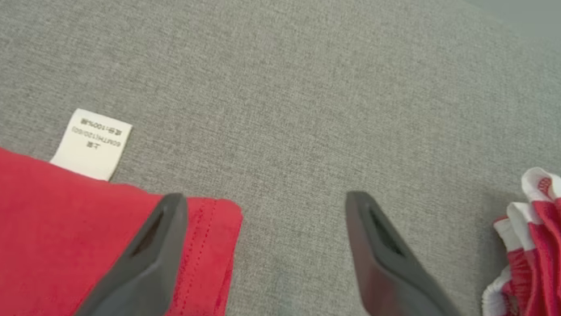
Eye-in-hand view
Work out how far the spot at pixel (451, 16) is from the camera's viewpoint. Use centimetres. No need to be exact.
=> 30
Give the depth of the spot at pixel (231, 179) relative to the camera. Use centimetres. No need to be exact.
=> 19
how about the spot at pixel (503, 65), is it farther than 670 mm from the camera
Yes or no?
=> no
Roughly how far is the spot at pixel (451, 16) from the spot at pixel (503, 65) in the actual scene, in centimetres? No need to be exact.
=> 5
